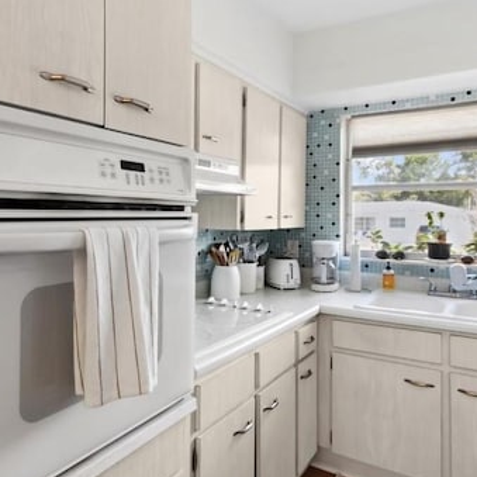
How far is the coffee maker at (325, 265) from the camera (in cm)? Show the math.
Endpoints: (325, 239), (325, 292)
Actual size ≈ 31.3 cm
Size in the image = 292 - 239 = 53 px
Focal length ≈ 420 px
Depth = focal length * actual size / size in the image = 420 * 31.3 / 53 = 248.0 cm
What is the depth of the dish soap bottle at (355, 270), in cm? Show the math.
Endpoints: (357, 241), (354, 292)
Actual size ≈ 30.2 cm
Size in the image = sqrt((357 - 354)^2 + (292 - 241)^2) = 51 px
Depth = focal length * actual size / size in the image = 420 * 30.2 / 51 = 248.7 cm
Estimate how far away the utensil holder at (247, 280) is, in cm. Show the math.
Endpoints: (247, 262), (250, 294)
Actual size ≈ 18.2 cm
Size in the image = sqrt((250 - 247)^2 + (294 - 262)^2) = 32 px
Depth = focal length * actual size / size in the image = 420 * 18.2 / 32 = 238.9 cm
